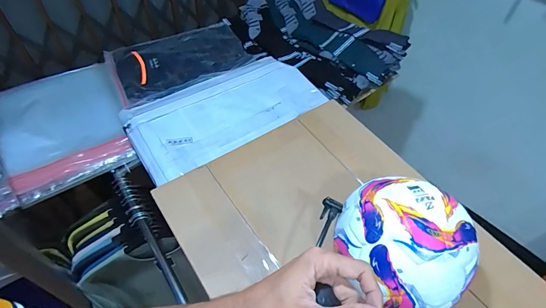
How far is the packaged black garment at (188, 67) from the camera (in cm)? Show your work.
Opposite edges: (115, 80), (243, 47)
Real size: about 39.1 cm
Size in pixels = sqrt((243 - 115)^2 + (80 - 47)^2) = 132 px
Focal length: about 330 px
Distance from the camera = focal length * real size / size in pixels = 330 * 39.1 / 132 = 97.8 cm
